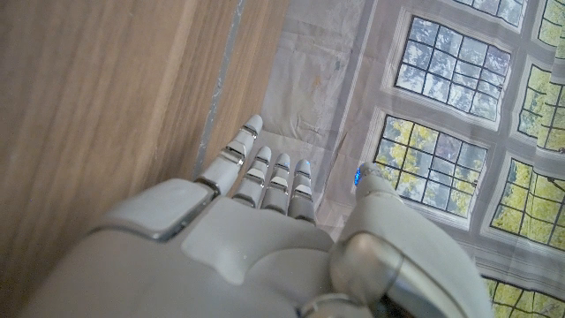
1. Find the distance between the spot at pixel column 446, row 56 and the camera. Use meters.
0.470 meters
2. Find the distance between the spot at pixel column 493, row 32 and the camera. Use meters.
0.476 meters
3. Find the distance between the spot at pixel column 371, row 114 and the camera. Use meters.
0.464 meters
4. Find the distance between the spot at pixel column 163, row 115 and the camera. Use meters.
0.137 meters
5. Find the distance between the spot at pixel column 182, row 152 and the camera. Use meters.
0.173 meters
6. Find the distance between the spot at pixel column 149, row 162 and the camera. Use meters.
0.135 meters
